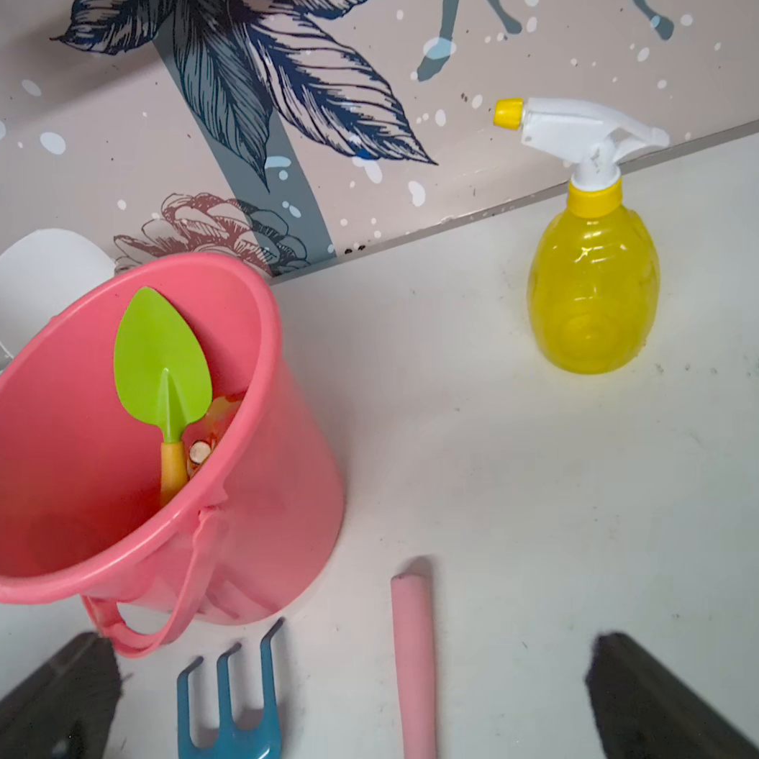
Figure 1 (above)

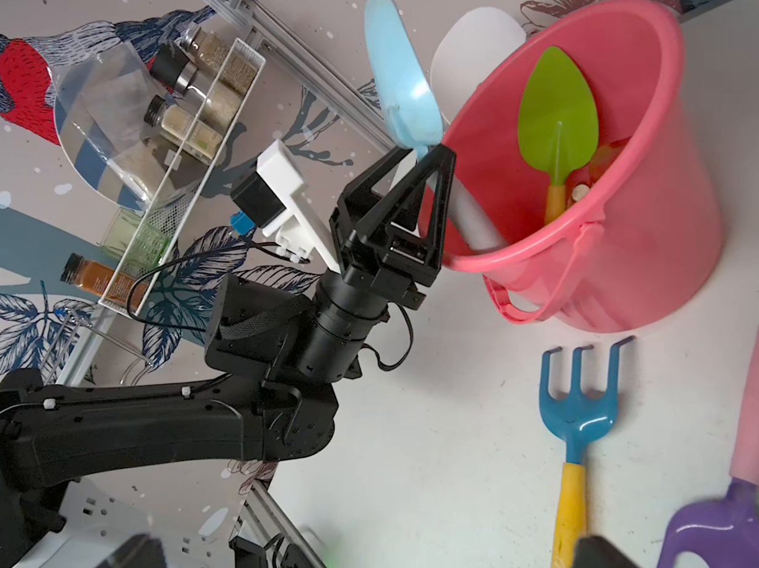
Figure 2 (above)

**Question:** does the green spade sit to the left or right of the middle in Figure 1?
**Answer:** Left

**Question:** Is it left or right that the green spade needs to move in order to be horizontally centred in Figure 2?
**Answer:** Left

